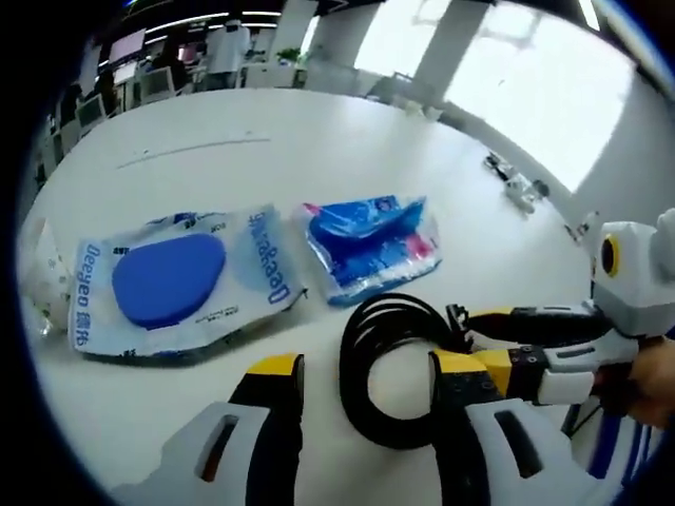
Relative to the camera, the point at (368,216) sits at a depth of 234 mm.
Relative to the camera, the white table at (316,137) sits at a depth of 357 mm.
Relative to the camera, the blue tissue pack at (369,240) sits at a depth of 193 mm.
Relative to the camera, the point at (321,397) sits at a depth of 118 mm.
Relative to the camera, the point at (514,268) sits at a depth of 288 mm.
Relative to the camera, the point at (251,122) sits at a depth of 344 mm.
